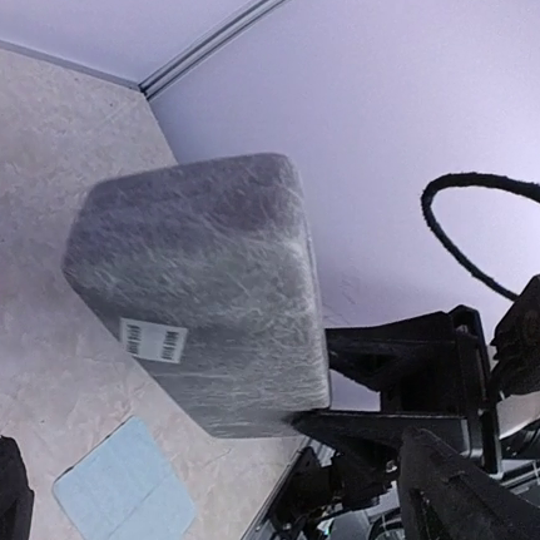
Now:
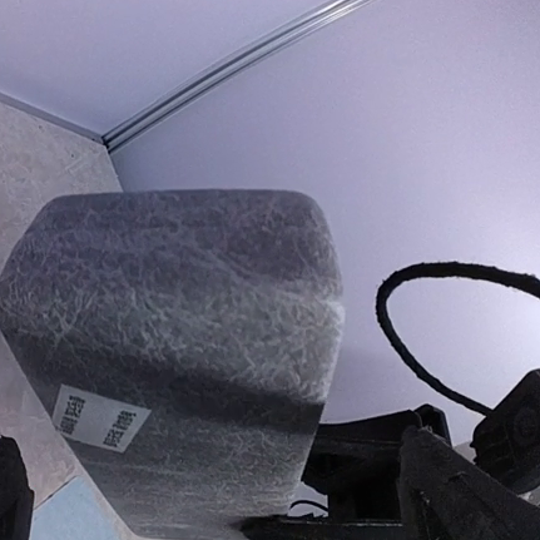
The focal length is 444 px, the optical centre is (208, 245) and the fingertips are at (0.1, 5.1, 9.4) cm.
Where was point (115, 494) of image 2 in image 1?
[183, 399]
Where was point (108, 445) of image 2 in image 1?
[165, 359]
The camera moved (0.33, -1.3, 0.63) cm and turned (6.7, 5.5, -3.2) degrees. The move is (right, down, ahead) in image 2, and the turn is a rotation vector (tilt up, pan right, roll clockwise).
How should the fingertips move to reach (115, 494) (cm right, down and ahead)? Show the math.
Same point in image 1: (183, 399)
Lens distortion: too large to triangulate
Depth by eye ≈ 12.6 cm
Right of the camera ≈ -3.0 cm
Down from the camera ≈ 8.1 cm
Offset = (right, down, depth) − fingertips = (-3.0, 8.1, 12.6) − (0.1, 5.1, 9.4) = (-3.1, 3.0, 3.2) cm
Would closing now pinch that exact spot? no
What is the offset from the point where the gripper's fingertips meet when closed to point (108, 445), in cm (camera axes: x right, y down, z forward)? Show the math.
Same point in image 1: (165, 359)
Lens distortion: too large to triangulate
Depth by eye ≈ 10.4 cm
Right of the camera ≈ -2.6 cm
Down from the camera ≈ 5.1 cm
Offset = (right, down, depth) − fingertips = (-2.6, 5.1, 10.4) − (0.1, 5.1, 9.4) = (-2.7, 0.0, 1.0) cm
Would closing now pinch that exact spot? maybe
